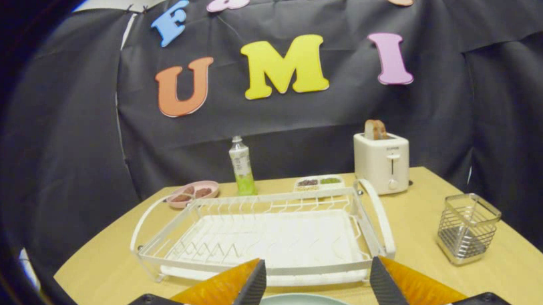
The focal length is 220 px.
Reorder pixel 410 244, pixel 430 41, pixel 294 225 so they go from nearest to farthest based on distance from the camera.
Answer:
pixel 410 244
pixel 294 225
pixel 430 41

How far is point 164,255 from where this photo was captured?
0.36 meters

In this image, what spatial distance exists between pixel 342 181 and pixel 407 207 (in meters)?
0.27

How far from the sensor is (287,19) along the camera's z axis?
0.81 meters

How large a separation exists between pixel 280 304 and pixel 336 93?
0.83m

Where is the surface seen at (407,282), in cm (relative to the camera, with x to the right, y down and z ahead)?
(7.1, 8.1, 7.8)

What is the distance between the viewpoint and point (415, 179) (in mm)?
590

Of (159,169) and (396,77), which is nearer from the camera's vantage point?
(396,77)

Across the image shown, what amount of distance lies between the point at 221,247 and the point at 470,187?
1.11 m

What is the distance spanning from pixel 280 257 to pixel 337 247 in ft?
0.34

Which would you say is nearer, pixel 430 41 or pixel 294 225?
pixel 294 225

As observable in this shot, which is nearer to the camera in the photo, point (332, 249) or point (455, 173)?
point (332, 249)

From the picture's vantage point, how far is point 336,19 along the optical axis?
2.540 feet

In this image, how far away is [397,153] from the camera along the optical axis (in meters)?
0.49

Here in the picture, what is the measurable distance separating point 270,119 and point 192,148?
383mm

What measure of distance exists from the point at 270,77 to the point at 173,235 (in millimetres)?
745

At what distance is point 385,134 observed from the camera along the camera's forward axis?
0.57 m

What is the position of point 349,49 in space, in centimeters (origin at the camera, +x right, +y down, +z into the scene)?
(30.1, -52.7, 79.0)

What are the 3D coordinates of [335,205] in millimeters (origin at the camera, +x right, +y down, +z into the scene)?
(153, 146, 491)

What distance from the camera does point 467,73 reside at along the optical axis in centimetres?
63.5

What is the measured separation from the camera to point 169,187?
0.94 metres

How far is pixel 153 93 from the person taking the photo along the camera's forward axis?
35.97 inches

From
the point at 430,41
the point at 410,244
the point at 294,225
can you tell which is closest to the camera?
the point at 410,244
